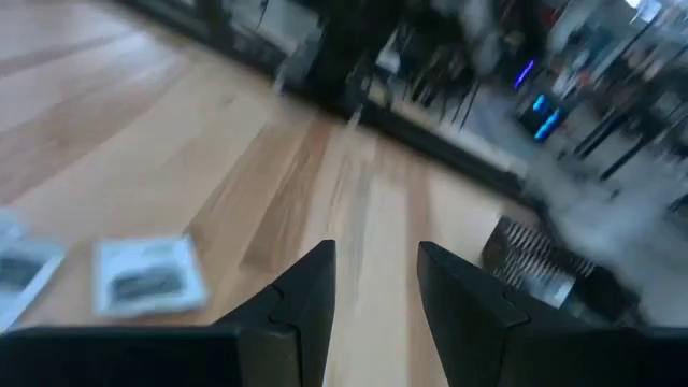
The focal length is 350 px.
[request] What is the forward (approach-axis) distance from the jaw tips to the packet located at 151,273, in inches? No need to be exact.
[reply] ~3 in
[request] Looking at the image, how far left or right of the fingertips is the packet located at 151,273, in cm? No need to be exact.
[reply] left by 12 cm
